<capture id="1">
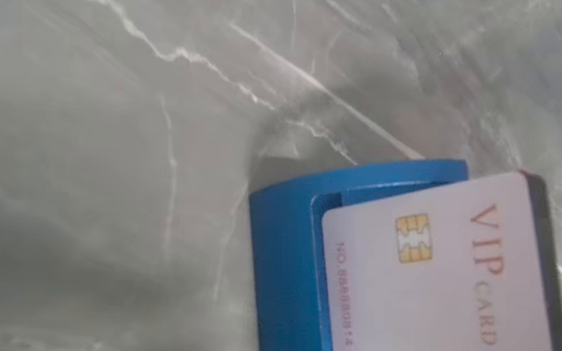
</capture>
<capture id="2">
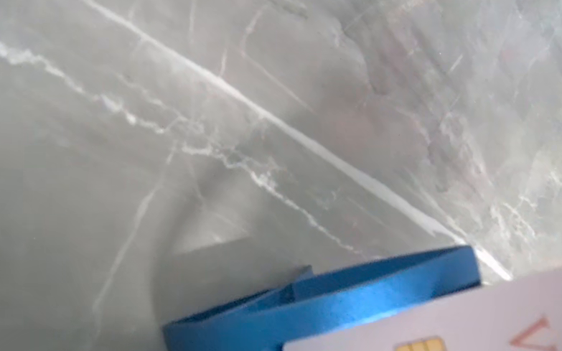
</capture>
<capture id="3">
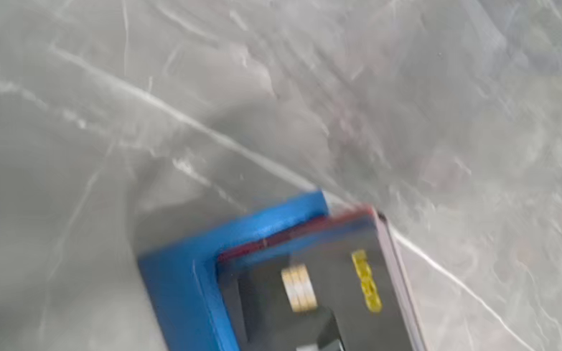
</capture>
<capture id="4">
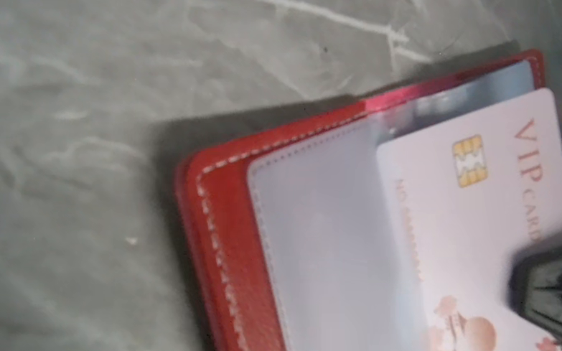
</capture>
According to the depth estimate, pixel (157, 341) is 8 centimetres from the camera.
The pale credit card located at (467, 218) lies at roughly 12 centimetres from the camera.
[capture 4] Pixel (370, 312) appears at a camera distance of 11 centimetres.
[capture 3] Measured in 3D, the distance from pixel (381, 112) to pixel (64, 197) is 16 centimetres.
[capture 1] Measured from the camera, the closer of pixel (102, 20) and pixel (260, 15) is pixel (102, 20).
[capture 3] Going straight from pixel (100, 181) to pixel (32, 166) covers 2 centimetres.
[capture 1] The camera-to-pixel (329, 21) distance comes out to 18 centimetres.
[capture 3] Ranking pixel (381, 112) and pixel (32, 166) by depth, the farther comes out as pixel (381, 112).
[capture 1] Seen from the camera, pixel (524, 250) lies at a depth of 11 centimetres.
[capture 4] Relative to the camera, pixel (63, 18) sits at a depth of 7 centimetres.
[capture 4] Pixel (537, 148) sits 13 centimetres from the camera.
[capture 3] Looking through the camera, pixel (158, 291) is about 15 centimetres away.
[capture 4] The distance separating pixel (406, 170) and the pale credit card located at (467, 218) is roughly 2 centimetres.
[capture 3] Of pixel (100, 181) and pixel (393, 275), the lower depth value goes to pixel (393, 275).
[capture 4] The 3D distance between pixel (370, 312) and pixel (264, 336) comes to 3 centimetres.
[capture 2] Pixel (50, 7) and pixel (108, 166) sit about 3 centimetres from each other.
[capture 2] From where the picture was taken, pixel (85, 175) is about 9 centimetres away.
